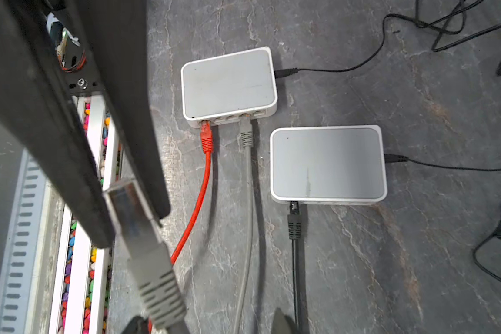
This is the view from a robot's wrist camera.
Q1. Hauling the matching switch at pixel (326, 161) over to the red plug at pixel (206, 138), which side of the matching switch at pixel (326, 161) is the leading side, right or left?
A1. Left

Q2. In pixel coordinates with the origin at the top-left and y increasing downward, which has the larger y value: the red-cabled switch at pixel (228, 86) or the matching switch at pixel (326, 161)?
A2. The matching switch

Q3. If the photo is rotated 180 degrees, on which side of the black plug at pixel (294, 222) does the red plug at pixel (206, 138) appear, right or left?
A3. Right

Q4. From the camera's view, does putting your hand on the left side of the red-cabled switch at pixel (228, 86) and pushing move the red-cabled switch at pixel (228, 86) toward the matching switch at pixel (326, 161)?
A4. Yes

